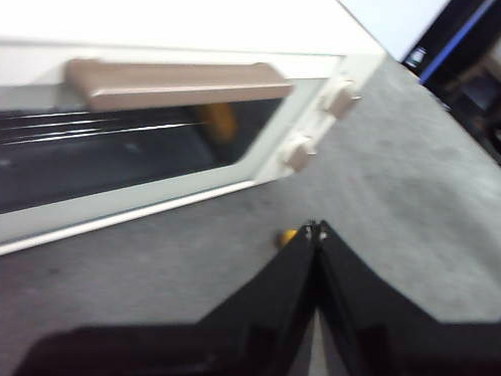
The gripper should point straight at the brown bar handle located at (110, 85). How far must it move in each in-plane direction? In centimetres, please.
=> left: 9.1 centimeters, up: 2.4 centimeters
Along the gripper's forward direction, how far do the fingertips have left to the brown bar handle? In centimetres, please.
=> 9.4 centimeters
